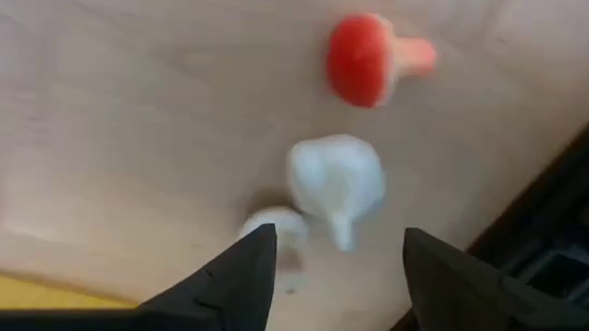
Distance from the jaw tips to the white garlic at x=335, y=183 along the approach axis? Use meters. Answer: 0.014 meters.
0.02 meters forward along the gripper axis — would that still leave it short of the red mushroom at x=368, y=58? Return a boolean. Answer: False
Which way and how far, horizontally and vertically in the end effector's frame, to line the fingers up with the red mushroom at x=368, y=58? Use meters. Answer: Right by 0.005 meters, up by 0.053 meters.
